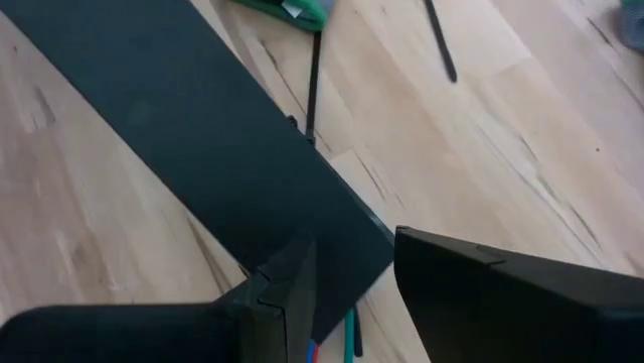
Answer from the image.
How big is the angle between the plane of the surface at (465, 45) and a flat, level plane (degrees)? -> 0 degrees.
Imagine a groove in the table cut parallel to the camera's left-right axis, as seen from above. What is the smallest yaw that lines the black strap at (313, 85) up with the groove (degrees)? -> 87 degrees.
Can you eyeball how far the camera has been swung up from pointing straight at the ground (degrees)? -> 15 degrees.
